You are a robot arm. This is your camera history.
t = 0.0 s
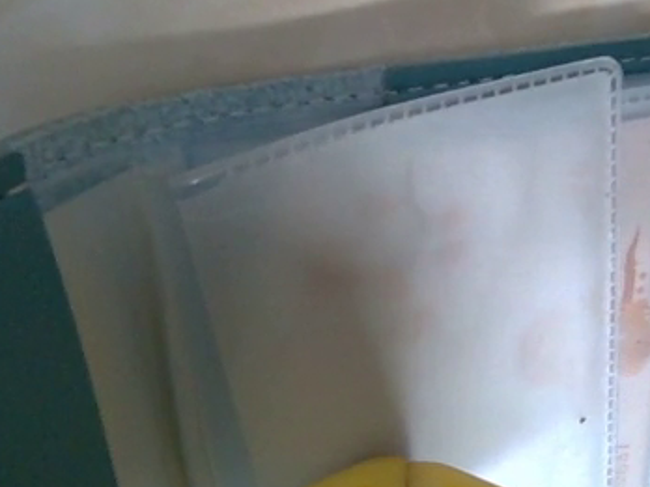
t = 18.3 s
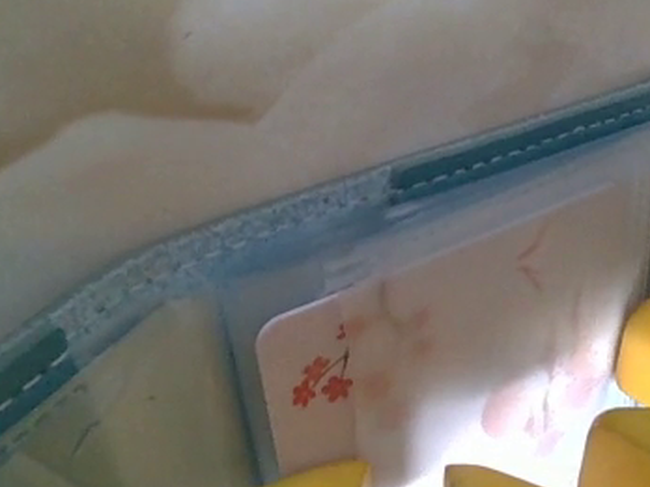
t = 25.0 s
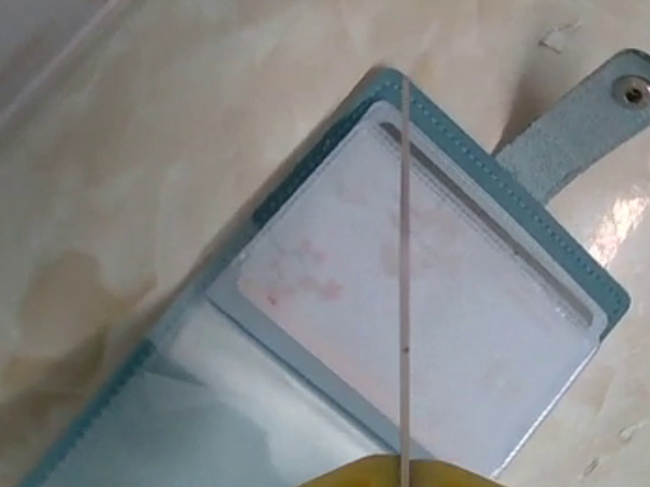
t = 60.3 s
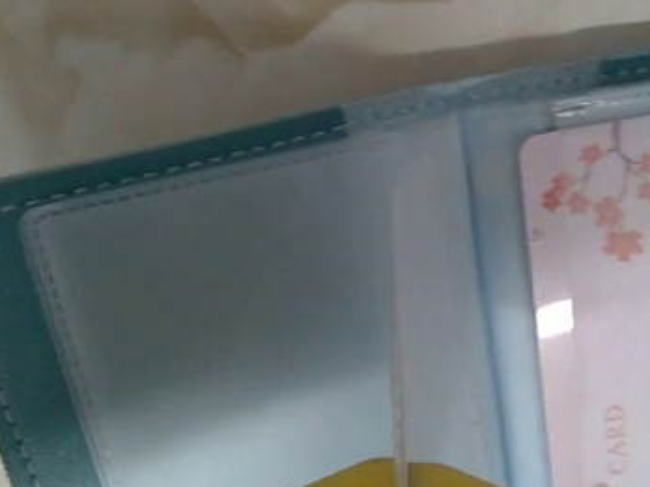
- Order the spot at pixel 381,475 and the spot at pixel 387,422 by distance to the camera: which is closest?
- The spot at pixel 381,475.
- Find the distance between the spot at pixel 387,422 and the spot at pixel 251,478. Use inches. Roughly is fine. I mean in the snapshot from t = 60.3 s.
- 1 inch.
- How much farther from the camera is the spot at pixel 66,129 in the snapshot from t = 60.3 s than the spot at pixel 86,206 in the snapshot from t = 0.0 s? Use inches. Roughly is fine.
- 2 inches.
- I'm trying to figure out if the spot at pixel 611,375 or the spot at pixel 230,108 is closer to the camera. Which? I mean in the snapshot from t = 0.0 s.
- The spot at pixel 230,108.
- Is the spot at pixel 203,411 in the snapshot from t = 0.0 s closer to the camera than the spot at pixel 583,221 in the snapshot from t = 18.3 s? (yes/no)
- Yes.
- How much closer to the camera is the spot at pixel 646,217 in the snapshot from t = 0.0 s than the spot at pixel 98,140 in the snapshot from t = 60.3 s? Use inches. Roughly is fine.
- 1 inch.
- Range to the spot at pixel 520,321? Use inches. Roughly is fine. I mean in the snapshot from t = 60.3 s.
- 5 inches.
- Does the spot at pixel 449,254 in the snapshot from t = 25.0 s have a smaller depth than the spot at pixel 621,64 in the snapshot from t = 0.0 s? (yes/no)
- No.
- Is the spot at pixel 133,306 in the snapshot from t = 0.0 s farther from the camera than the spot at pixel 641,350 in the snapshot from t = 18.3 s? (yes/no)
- No.
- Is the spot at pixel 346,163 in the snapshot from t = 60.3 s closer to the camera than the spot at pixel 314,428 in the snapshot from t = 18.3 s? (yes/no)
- No.
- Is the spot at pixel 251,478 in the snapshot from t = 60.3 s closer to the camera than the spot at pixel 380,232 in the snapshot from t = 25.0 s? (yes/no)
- Yes.
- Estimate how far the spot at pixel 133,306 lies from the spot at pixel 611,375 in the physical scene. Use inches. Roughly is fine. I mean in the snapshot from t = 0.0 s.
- 3 inches.
